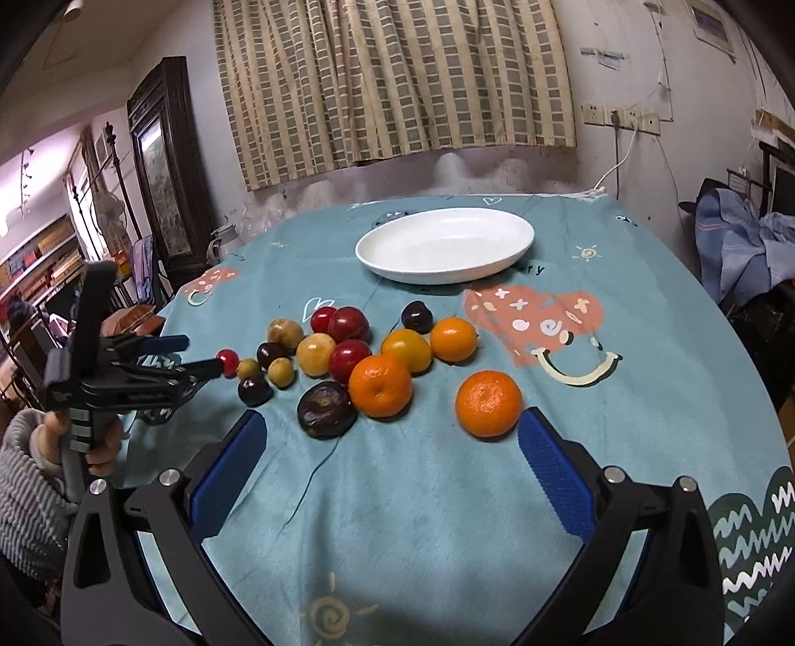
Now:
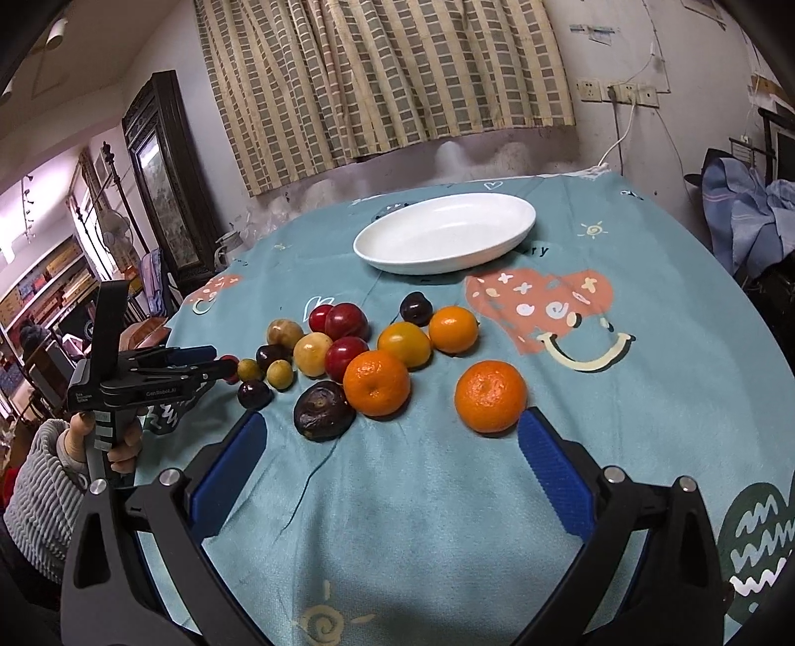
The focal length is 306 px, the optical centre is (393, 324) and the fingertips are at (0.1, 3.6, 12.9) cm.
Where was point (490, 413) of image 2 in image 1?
[489, 418]
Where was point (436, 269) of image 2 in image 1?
[437, 280]
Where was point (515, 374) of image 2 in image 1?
[512, 384]
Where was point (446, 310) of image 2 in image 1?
[448, 321]
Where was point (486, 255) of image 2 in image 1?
[487, 270]
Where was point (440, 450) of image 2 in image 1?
[440, 451]
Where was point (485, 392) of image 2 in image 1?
[486, 399]
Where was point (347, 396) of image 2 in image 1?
[352, 397]
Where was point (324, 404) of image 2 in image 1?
[328, 404]
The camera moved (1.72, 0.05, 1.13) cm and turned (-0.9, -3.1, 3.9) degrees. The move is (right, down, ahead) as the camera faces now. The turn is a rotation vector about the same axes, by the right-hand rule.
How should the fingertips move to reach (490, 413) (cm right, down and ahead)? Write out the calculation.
In image 1: (489, 418)
Lens distortion: small
Corrected for the turn = (489, 418) rotated by (0.9, 3.1, -3.9) degrees = (513, 407)
Parallax in x = 513 − 490 = 23 px
Pixels from centre = 513 − 393 = 120 px
Depth = (focal length × move right − pixels from centre × move ahead) / parallax = (306 × 1.72 − 120 × 1.13) / 23 = (526.32 − 135.6) / 23 = 390.72 / 23 = 17.0 cm
Right of the camera ≈ 5.7 cm
Down from the camera ≈ 5.2 cm
Offset = (right, down, depth) − fingertips = (5.7, 5.2, 17.0) − (0.1, 3.6, 12.9) = (5.6, 1.6, 4.1) cm
Between the fingers? no
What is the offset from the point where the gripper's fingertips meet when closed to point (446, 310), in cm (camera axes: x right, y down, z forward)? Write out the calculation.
In image 1: (448, 321)
Lens distortion: small
Corrected for the turn = (448, 321) rotated by (0.9, 3.1, -3.9) degrees = (465, 312)
Parallax in x = 465 − 446 = 19 px
Pixels from centre = 465 − 393 = 72 px
Depth = (focal length × move right − pixels from centre × move ahead) / parallax = (306 × 1.72 − 72 × 1.13) / 19 = (526.32 − 81.36) / 19 = 444.96 / 19 = 23.4 cm
Right of the camera = (x − centre x) × depth / focal length = (446 − 393) × 23.4 / 306 = 4.1 cm
Down from the camera = (y − centre y) × depth / focal length = (310 − 324) × 23.4 / 306 = -1.1 cm
Offset = (right, down, depth) − fingertips = (4.1, -1.1, 23.4) − (0.1, 3.6, 12.9) = (4.0, -4.7, 10.5) cm
Between the fingers? no
